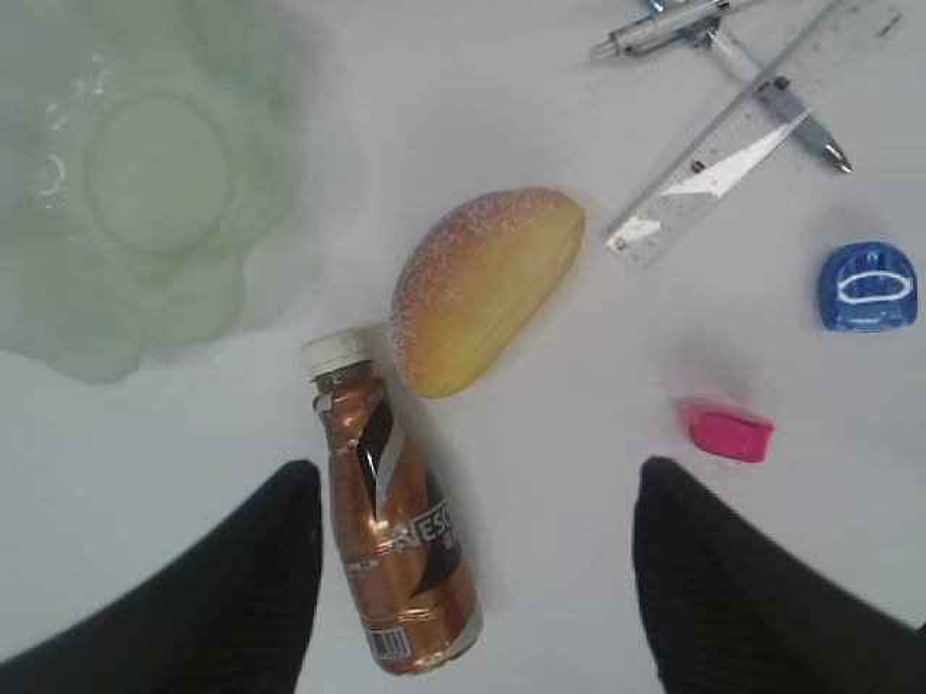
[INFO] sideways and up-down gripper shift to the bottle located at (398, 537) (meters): left by 0.034, down by 0.138
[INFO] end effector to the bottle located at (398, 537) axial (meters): 0.171
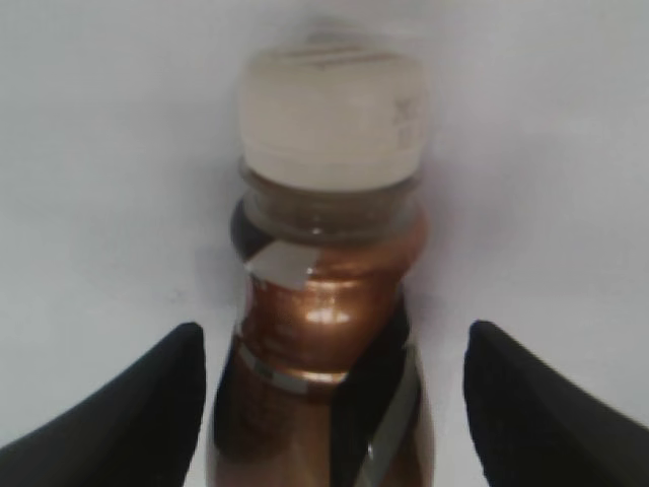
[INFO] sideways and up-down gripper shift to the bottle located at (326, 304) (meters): left by 0.002, up by 0.031
